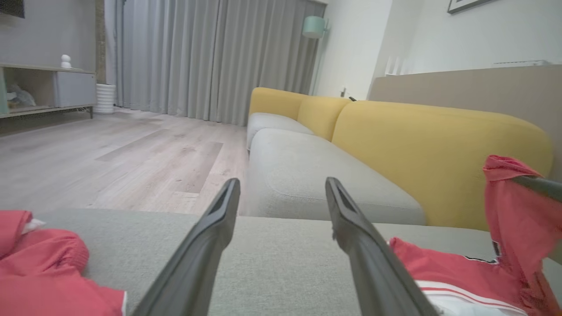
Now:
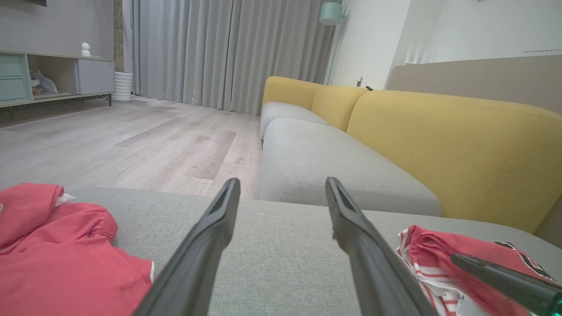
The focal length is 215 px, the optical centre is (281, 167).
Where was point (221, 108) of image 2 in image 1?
[207, 119]
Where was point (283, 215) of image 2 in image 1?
[267, 232]
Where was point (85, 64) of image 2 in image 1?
[65, 76]
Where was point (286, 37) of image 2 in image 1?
[271, 49]
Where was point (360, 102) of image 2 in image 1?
[344, 112]
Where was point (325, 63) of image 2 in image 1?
[309, 75]
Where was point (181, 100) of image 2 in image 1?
[165, 111]
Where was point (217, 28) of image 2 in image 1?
[202, 40]
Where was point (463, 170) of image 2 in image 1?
[444, 177]
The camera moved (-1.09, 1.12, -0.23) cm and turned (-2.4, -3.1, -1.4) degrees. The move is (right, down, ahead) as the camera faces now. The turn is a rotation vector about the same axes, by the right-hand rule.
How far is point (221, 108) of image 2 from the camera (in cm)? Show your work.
Match in image 1: (207, 119)
Lens distortion: small
Without the rotation = (207, 119) rotated by (2.4, 3.1, 1.4) degrees = (220, 109)
Disparity in x = 220 - 221 = -1 px, too small to triangulate
Depth by eye: about 349.4 cm
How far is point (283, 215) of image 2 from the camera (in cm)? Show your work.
Match in image 1: (267, 232)
Lens distortion: small
Without the rotation = (267, 232) rotated by (2.4, 3.1, 1.4) degrees = (277, 222)
Disparity in y = 222 - 215 = 7 px, too small to triangulate
Depth by eye: about 36.4 cm
